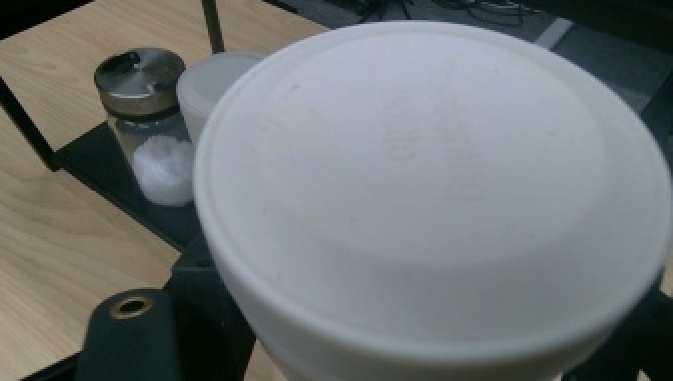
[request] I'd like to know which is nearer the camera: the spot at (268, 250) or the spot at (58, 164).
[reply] spot at (268, 250)
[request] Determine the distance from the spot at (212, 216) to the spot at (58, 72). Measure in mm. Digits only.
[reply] 461
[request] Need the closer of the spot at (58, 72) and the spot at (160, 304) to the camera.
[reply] spot at (160, 304)
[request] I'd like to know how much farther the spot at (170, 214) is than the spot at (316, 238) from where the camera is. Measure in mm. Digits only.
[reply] 253
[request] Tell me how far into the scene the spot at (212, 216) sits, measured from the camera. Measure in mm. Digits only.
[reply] 65
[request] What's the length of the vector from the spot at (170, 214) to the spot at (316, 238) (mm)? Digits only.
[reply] 279
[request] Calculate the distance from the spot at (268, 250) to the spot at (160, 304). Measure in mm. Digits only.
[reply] 29
